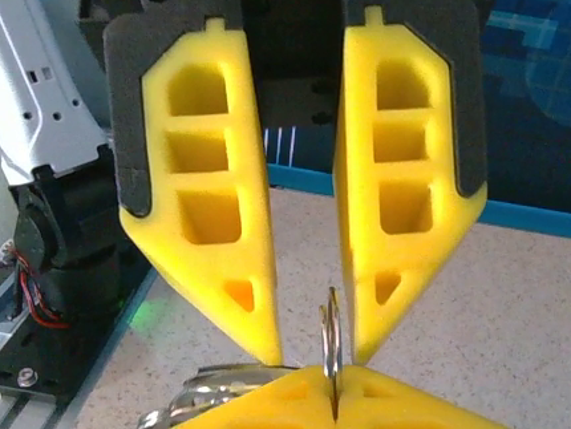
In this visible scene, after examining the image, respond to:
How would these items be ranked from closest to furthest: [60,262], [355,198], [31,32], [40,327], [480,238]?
[355,198], [31,32], [60,262], [40,327], [480,238]

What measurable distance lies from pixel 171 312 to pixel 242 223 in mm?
409

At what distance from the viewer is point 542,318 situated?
51.6 centimetres

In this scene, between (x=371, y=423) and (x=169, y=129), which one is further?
(x=169, y=129)

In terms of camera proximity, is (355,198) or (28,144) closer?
(355,198)

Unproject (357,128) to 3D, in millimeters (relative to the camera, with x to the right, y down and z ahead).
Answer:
(14, -16, 96)

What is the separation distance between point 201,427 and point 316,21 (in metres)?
0.092

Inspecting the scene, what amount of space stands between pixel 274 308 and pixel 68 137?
0.330 metres

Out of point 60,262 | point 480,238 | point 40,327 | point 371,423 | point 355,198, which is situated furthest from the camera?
point 480,238

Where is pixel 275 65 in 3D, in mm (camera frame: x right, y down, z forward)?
(-2, -39, 135)

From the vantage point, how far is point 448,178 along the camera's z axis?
0.313ft

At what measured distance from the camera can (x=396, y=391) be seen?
7.8 cm

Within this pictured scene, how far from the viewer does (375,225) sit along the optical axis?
0.309ft

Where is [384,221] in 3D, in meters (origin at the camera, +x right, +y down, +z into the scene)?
(0.020, 0.001, 0.104)

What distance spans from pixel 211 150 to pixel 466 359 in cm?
43.2

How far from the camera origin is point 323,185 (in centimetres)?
71.3

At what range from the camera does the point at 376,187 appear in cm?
9.5

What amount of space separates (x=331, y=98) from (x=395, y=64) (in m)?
0.047

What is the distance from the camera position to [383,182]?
0.312 feet

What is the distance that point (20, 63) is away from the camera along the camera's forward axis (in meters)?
0.357

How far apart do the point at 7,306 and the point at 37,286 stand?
64 millimetres

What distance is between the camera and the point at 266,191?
10.2 centimetres

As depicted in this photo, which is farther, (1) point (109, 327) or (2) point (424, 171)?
(1) point (109, 327)
